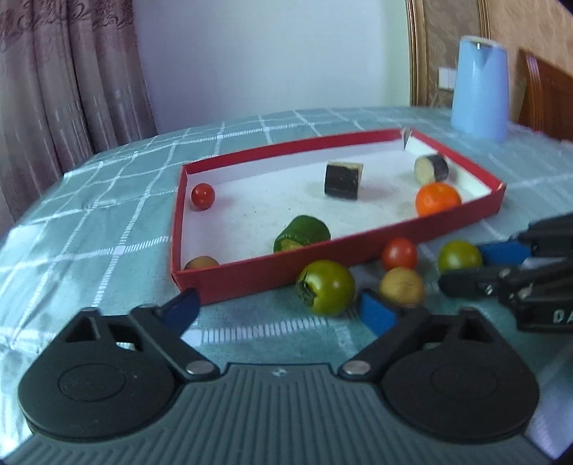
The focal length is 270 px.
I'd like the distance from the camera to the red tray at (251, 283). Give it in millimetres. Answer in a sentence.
Looking through the camera, the red tray at (251, 283) is about 171 millimetres away.
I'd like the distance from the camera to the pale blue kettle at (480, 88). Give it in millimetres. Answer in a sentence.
Looking through the camera, the pale blue kettle at (480, 88) is about 405 millimetres away.
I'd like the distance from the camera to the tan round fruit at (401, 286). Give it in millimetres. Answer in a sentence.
Looking through the camera, the tan round fruit at (401, 286) is about 141 millimetres away.
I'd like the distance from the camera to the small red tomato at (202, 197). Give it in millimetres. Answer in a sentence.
Looking through the camera, the small red tomato at (202, 197) is about 270 millimetres away.
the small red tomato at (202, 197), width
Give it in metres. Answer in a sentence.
A grasp on the small red tomato at (202, 197) requires a jaw opening of about 0.026 metres.
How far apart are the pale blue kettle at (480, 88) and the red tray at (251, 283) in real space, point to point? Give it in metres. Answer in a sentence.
The estimated distance from the red tray at (251, 283) to the pale blue kettle at (480, 88) is 0.624 metres.
